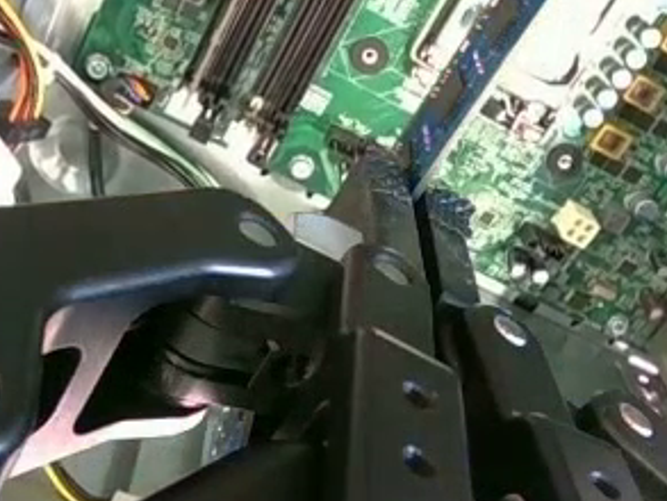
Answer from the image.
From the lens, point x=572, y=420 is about 12 centimetres away.
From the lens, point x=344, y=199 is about 16 centimetres away.
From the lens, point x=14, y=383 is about 7 centimetres away.
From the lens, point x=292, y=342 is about 11 centimetres away.
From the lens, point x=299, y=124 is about 30 centimetres away.
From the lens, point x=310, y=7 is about 27 centimetres away.
